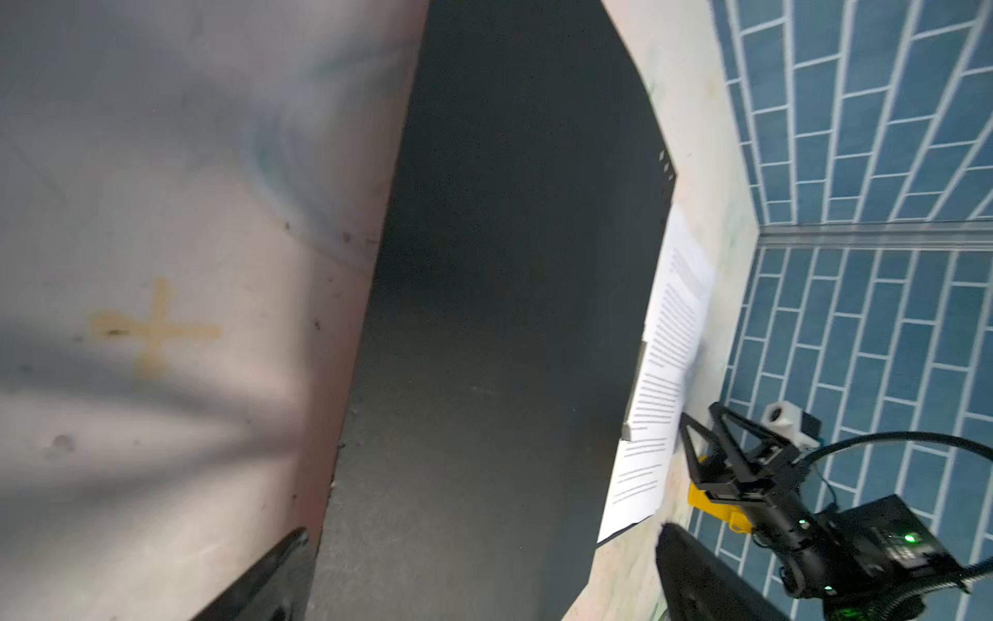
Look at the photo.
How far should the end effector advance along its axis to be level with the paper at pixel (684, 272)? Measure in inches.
Moving straight along its axis, the tool tip reaches the level of the paper after 12.1 inches.
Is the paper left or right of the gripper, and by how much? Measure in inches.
Taken left-right from the claw, the paper is located 9.0 inches right.
